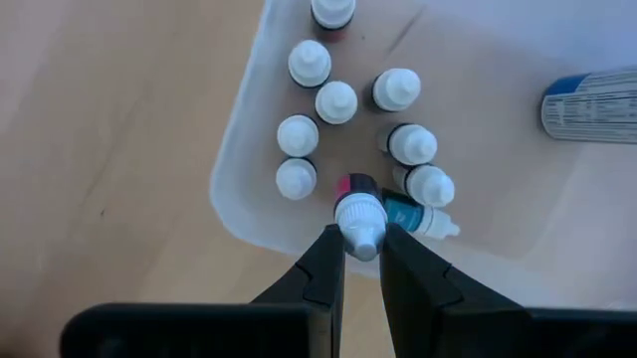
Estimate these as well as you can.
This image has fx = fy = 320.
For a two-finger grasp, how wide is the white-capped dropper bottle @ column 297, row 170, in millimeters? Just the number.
17
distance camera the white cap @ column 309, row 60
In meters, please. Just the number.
0.127
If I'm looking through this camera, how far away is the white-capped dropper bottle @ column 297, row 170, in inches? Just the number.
5.2
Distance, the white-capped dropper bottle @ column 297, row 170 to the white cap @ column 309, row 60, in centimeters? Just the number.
4.4
